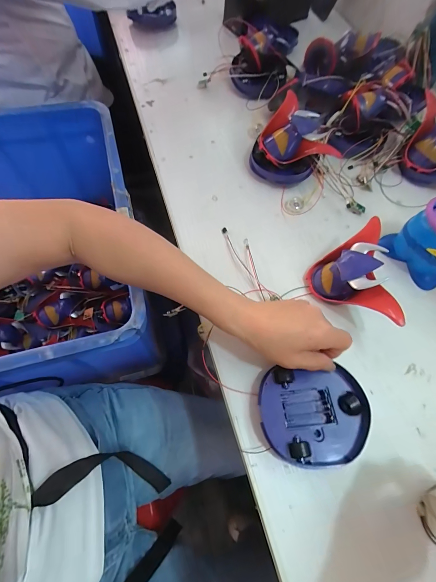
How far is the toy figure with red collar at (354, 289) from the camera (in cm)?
33.8
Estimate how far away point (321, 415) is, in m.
0.28
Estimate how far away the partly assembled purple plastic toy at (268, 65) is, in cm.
50.7
